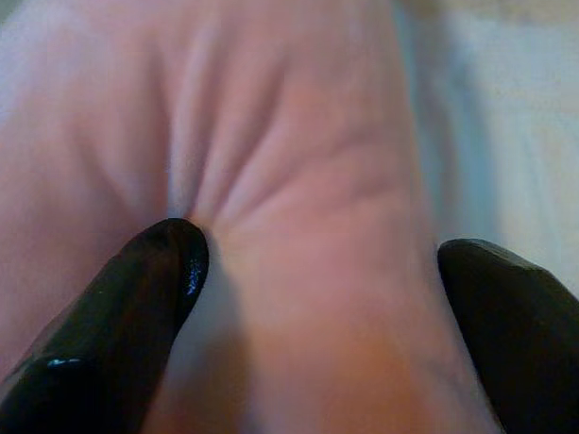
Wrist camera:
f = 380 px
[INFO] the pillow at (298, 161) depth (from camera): 9.2 centimeters.
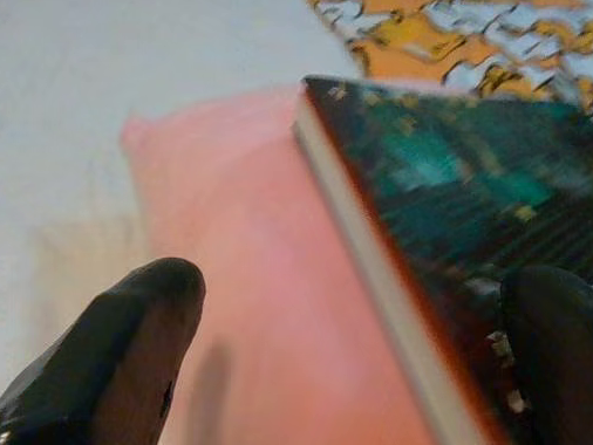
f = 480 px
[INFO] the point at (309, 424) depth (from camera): 11.8 centimeters.
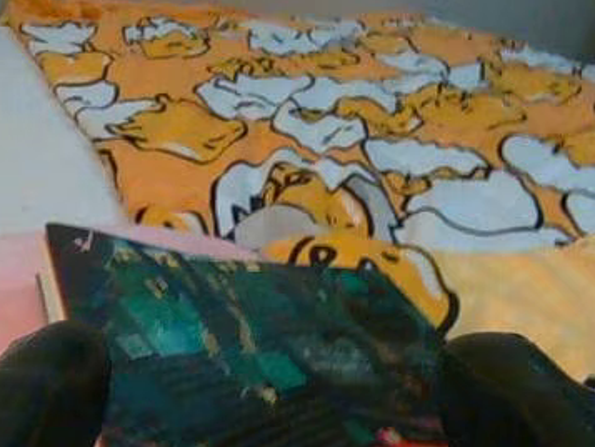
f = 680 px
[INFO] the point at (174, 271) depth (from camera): 22.7 centimeters.
